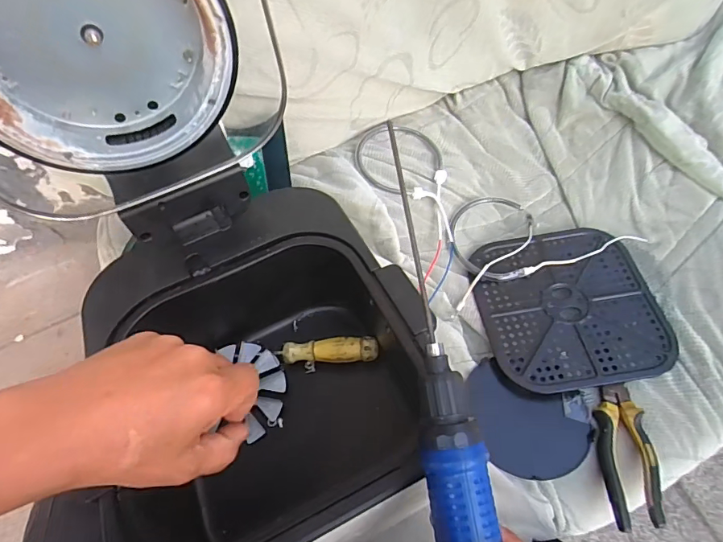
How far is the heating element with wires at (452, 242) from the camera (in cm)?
64.3
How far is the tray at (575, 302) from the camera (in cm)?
59.0
